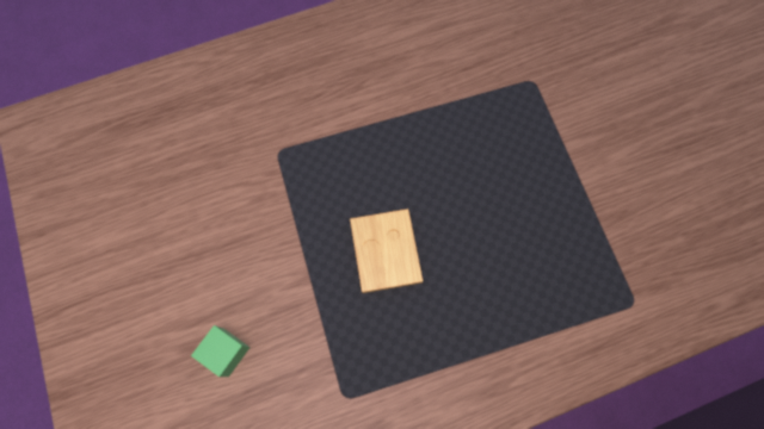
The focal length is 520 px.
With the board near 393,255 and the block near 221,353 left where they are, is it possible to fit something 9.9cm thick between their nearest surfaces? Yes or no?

yes

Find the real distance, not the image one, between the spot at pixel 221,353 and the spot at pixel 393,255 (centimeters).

26.2

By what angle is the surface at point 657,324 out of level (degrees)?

0

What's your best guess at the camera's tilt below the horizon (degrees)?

72

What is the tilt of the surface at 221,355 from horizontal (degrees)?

0

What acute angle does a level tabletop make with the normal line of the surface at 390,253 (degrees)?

90

